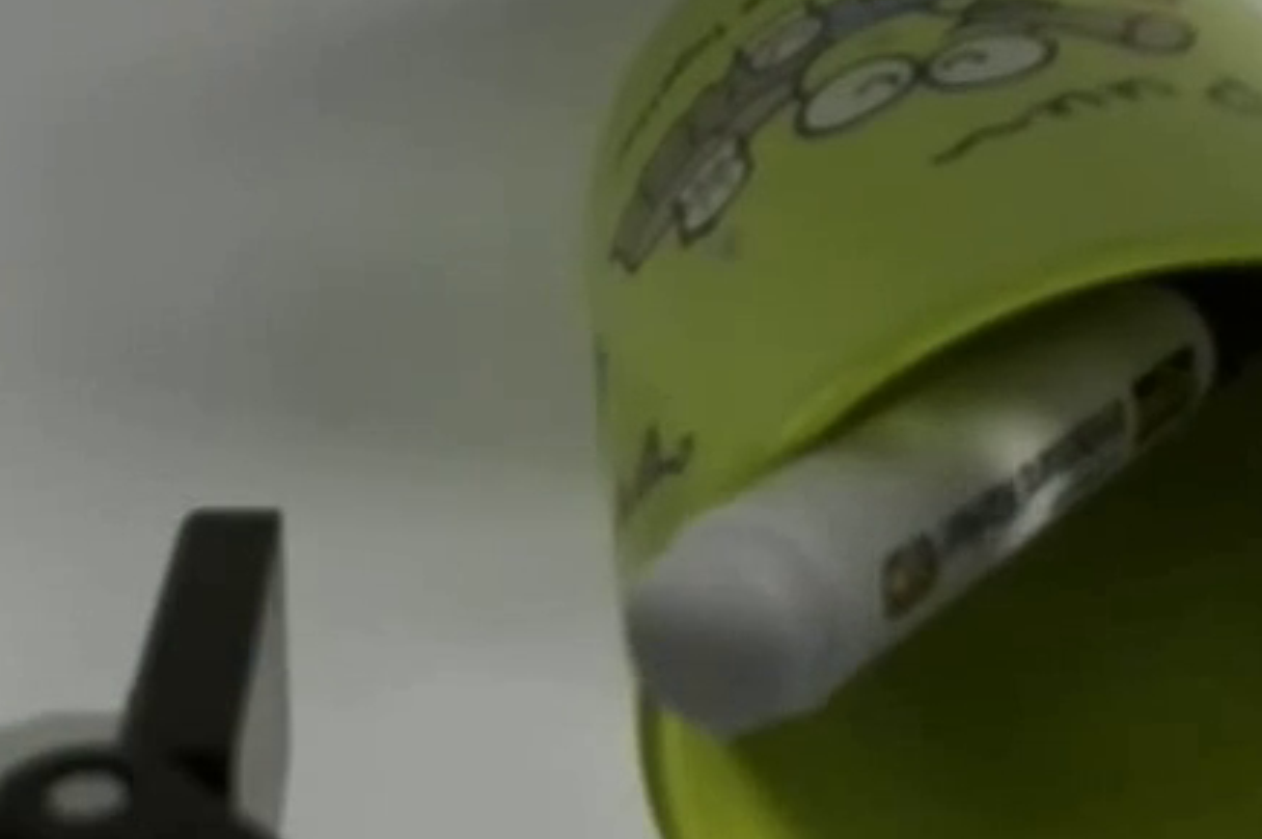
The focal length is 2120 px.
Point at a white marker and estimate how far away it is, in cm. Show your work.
Position in the image: (892, 522)
Opposite edges: (863, 424), (981, 577)
Apparent size = sqrt((981 - 863)^2 + (577 - 424)^2) = 193 px
Real size: about 1.4 cm
Depth = focal length * real size / apparent size = 2120 * 1.4 / 193 = 15.4 cm
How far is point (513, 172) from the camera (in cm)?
25.1
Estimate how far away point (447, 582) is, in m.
0.280
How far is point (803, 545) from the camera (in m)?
0.143
